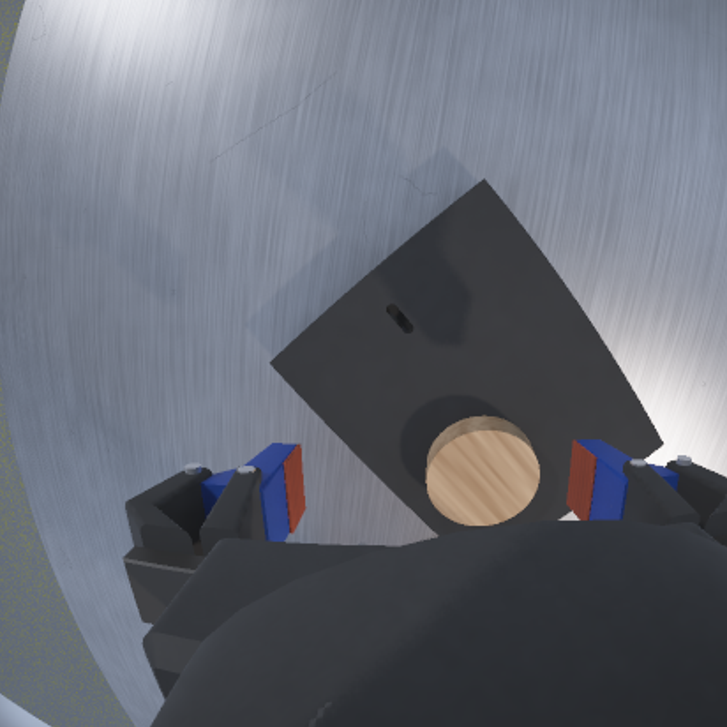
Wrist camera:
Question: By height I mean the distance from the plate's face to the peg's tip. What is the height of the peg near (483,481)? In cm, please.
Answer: About 1.4cm.

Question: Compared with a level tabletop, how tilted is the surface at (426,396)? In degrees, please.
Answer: About 0 degrees.

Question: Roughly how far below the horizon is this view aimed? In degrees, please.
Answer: About 71 degrees.

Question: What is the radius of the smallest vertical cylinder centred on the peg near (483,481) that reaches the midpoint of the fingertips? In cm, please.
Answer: About 3.4cm.

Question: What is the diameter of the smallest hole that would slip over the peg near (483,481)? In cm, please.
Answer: About 4.9cm.

